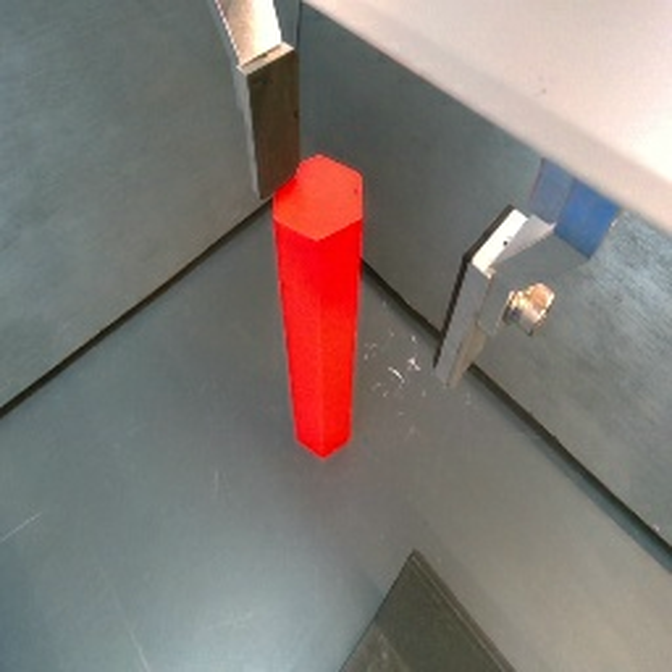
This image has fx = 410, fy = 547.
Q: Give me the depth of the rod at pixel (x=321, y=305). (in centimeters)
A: About 18.0 centimeters
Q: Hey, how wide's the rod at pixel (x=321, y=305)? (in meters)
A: About 0.036 meters
